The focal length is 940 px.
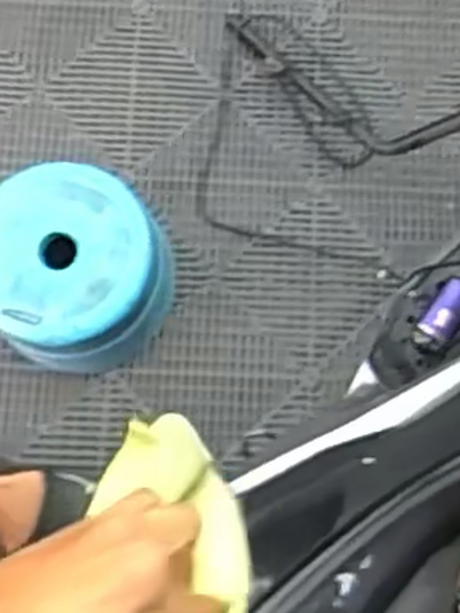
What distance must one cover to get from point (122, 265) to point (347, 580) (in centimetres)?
51.0

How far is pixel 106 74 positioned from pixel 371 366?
67.9 centimetres

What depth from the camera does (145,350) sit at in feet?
4.399

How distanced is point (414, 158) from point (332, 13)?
27.2 cm

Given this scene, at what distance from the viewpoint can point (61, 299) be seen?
45.23 inches

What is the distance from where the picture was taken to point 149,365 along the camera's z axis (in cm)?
134.4

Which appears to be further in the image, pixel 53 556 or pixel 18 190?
pixel 18 190

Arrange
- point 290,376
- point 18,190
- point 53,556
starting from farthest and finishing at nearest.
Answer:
point 290,376 > point 18,190 > point 53,556

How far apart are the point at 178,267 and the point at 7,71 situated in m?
0.405

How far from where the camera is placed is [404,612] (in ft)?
2.406

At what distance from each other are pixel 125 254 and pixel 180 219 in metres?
0.255

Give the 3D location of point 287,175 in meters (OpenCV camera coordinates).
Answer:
(0.086, -0.196, 1.394)

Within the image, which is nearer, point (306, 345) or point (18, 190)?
point (18, 190)

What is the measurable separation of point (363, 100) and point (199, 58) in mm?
261

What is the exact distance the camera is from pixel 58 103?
4.679 ft

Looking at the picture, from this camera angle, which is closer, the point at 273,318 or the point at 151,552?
the point at 151,552

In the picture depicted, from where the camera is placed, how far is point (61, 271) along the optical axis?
116.3 centimetres

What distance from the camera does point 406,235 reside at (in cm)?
137.4

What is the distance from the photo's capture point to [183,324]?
135.1 centimetres

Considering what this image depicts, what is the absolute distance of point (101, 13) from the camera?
4.749 ft

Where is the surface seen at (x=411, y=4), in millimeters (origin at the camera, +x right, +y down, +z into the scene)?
(289, -482, 1449)

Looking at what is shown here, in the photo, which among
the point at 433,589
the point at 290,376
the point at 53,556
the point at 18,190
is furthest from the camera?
the point at 290,376

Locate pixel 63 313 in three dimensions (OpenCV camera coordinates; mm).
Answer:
(-199, 7, 1146)
